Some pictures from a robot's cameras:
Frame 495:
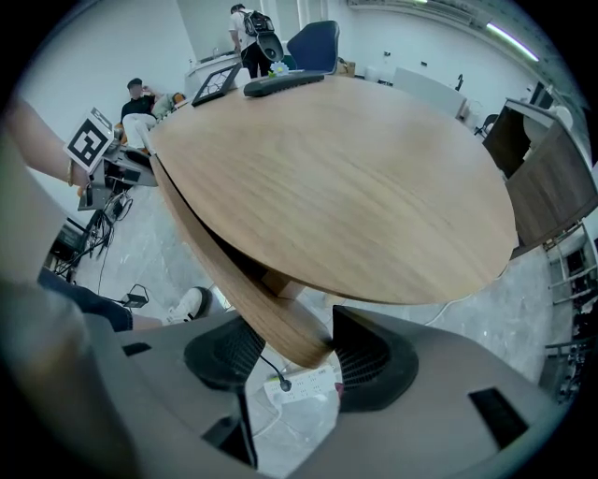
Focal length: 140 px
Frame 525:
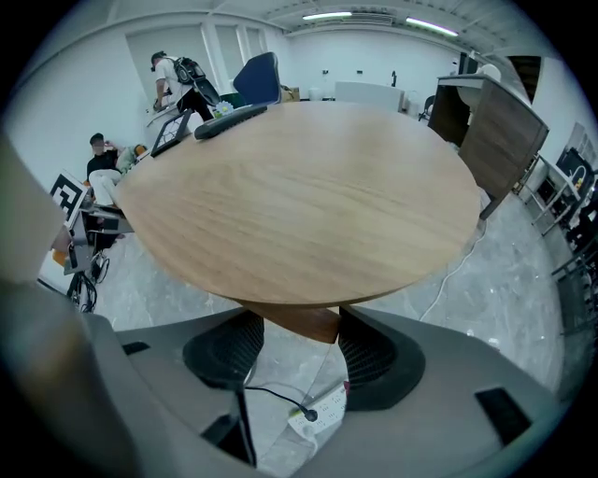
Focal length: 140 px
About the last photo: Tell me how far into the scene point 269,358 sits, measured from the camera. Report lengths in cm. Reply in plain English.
From the lens, point 269,358 is about 35.9 cm away.
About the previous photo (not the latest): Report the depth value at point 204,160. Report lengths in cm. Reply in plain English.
From the lens, point 204,160 is about 8.7 cm away.
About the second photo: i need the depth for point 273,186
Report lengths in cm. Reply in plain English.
Point 273,186 appears at a camera distance of 7.2 cm.
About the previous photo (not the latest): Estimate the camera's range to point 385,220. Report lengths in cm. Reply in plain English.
From where the picture was taken, point 385,220 is about 5.3 cm away.
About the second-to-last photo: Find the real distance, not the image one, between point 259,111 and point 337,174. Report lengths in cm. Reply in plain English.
From point 259,111 to point 337,174 it is 13.7 cm.
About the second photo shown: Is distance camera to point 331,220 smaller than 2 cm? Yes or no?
No.
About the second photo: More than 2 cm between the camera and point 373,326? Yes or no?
Yes.
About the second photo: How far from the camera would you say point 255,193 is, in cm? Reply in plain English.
The scene depth at point 255,193 is 7.0 cm.
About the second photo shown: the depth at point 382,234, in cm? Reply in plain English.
Point 382,234 sits 4.9 cm from the camera.
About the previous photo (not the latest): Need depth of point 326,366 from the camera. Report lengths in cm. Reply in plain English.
The distance between the camera and point 326,366 comes out to 34.2 cm.
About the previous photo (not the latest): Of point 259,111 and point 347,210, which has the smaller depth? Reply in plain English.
Checking point 259,111 against point 347,210, the one with less depth is point 347,210.
